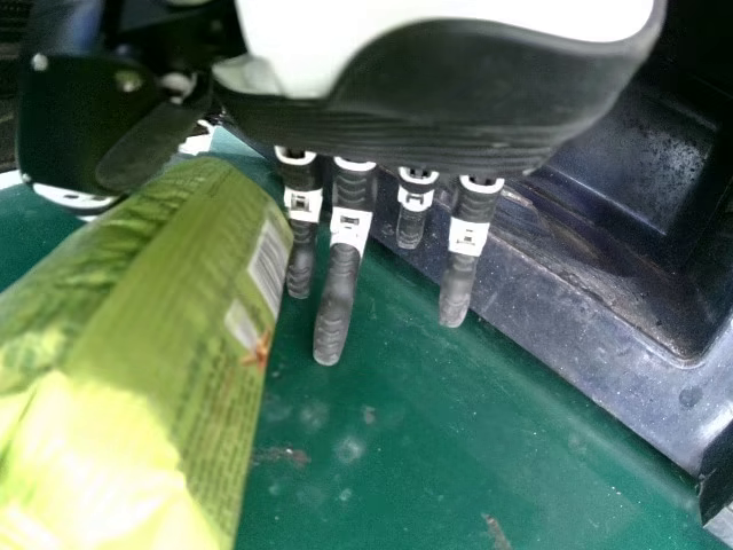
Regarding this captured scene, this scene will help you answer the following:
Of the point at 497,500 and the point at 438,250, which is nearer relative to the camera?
the point at 497,500

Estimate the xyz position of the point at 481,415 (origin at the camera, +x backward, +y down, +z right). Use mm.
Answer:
(-155, 55, 31)

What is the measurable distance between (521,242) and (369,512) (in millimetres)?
145

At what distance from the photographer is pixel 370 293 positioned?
194mm

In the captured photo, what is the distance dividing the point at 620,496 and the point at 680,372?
57mm

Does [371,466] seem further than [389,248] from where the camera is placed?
No

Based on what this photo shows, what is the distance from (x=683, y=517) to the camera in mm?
137

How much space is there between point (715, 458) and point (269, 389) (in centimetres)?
18.4

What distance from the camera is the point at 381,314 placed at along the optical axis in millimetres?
184

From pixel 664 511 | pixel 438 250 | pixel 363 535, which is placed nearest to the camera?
pixel 363 535

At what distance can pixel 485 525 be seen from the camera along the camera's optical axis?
0.113m

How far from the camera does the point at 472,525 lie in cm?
11.1

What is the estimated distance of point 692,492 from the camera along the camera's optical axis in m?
0.148

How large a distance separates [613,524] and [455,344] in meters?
0.099

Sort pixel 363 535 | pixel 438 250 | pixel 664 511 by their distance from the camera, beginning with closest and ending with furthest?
1. pixel 363 535
2. pixel 664 511
3. pixel 438 250

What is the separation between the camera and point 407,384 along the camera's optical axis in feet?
0.508

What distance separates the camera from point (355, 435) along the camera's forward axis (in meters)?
0.126

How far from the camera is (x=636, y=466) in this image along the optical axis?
15.6 centimetres

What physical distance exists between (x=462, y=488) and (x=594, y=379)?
89 millimetres

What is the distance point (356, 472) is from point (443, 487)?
0.090 ft

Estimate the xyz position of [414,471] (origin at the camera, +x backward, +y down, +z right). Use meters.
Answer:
(-0.122, 0.062, 0.005)

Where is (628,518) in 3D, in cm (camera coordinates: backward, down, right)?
(-13.1, 9.4, 8.6)

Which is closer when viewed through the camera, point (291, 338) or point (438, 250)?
point (291, 338)
